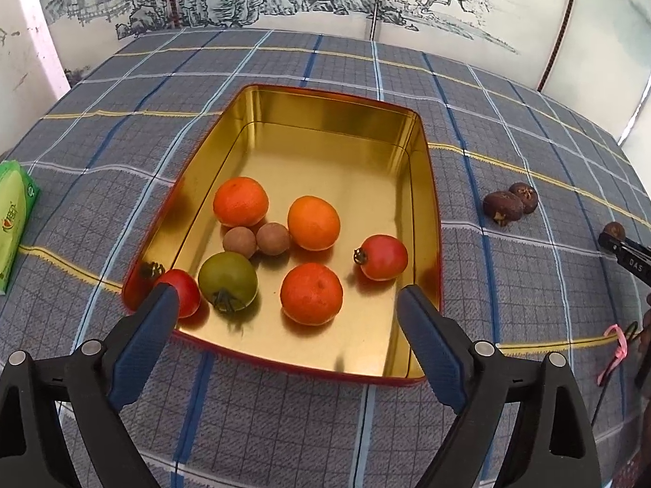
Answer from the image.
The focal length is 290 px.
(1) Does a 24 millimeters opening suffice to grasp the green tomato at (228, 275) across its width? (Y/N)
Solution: N.
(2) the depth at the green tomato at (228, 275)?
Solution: About 169 millimeters.
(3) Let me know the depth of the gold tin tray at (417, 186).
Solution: About 234 millimeters.
